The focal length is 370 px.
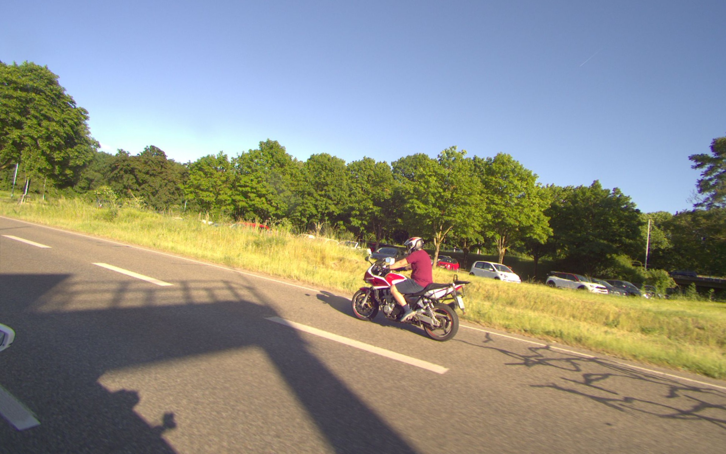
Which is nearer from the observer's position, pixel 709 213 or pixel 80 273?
pixel 80 273

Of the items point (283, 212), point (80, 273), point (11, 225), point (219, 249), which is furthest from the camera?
point (283, 212)

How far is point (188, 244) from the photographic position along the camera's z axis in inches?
656

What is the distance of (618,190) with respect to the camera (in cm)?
4288

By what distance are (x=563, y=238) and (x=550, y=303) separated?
36.6 m

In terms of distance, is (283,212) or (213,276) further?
(283,212)

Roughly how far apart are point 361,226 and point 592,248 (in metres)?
32.2

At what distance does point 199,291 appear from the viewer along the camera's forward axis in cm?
789

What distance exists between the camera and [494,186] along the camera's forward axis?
130 ft

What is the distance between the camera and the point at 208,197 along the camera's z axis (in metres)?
51.8

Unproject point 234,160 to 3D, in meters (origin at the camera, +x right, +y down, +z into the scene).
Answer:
(-19.53, -11.06, 55.90)

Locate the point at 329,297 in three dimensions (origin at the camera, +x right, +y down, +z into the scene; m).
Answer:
(-0.89, 1.46, 9.43)

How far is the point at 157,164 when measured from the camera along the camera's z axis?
63.7 m

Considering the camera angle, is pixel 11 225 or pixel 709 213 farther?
pixel 709 213

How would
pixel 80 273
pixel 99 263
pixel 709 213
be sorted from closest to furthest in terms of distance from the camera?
pixel 80 273 → pixel 99 263 → pixel 709 213

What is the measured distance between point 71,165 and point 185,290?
125 ft

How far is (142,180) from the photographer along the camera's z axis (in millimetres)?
62815

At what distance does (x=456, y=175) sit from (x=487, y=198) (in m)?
7.50

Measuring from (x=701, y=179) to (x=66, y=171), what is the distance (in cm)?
5916

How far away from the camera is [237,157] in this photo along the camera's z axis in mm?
55661

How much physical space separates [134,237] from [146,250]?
302 centimetres

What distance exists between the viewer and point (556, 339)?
7744mm

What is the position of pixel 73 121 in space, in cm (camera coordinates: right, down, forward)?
(-2774, -1061, 3549)
